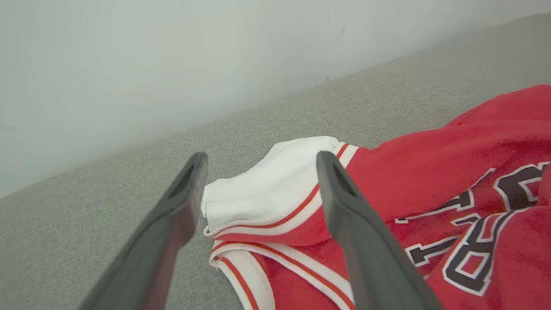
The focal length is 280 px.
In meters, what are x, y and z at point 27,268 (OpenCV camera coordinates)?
(-0.193, 0.090, 0.204)

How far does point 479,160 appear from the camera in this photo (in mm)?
187

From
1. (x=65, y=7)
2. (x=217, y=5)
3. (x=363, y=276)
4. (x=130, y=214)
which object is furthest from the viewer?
(x=217, y=5)

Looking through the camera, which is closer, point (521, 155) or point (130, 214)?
point (521, 155)

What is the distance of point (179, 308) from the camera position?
0.172 meters

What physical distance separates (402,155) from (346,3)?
1.171 ft

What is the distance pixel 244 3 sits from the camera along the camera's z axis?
0.373 meters

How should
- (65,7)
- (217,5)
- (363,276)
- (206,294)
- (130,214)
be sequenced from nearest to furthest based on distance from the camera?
(363,276) < (206,294) < (130,214) < (65,7) < (217,5)

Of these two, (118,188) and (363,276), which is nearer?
(363,276)

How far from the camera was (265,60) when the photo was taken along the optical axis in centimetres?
44.3

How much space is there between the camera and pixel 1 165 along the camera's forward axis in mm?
348

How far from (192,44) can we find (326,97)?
202mm

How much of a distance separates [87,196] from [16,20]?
0.218m

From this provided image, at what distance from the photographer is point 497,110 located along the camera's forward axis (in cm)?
22.0

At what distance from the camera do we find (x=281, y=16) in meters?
0.410

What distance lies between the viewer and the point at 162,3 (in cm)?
32.6

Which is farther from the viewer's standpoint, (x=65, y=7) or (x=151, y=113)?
(x=151, y=113)

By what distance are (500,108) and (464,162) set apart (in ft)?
0.248

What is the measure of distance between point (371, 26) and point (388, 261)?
0.532m

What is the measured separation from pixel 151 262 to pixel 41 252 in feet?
0.734

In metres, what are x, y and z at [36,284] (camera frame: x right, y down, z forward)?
(-0.175, 0.095, 0.193)

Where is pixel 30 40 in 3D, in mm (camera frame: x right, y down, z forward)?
(-284, -132, 284)

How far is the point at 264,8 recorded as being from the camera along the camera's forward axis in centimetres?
39.1
